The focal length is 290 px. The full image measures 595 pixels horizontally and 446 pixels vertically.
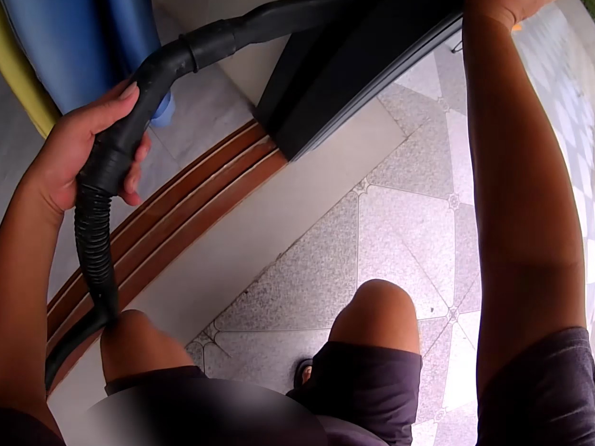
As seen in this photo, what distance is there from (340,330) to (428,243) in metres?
0.57

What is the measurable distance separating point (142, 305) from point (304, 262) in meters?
0.43

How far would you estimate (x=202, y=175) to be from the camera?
697mm

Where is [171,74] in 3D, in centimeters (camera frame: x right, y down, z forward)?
(-12.8, -15.0, 24.8)

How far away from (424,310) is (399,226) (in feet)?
0.98

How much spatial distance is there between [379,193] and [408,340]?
527 millimetres

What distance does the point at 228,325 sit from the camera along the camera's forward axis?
69.1cm

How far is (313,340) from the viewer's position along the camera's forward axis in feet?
2.47

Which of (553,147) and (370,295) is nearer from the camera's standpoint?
(553,147)

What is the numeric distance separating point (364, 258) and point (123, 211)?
2.177 ft

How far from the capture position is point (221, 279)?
2.285ft

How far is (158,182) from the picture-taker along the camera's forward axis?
0.66 metres

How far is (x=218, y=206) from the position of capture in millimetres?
702

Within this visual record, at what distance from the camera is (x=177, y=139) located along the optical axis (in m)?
0.68

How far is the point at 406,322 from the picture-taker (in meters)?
0.45

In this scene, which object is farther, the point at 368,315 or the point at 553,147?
the point at 368,315

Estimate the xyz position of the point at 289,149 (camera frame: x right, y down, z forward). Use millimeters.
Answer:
(-22, -187, 738)

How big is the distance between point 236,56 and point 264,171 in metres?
0.34

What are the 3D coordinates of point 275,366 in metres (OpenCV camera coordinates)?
(-0.063, 0.375, 0.704)

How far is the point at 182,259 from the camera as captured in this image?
669 millimetres
